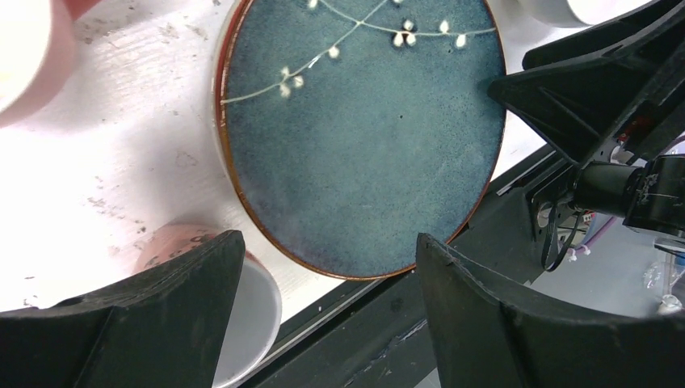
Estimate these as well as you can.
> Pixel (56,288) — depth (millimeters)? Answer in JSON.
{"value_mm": 196}
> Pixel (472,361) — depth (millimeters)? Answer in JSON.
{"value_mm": 84}
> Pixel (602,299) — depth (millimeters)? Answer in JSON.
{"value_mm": 579}
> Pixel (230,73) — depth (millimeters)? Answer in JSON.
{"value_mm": 167}
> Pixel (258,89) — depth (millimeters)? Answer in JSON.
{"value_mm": 182}
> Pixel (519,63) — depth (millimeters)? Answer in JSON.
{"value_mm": 347}
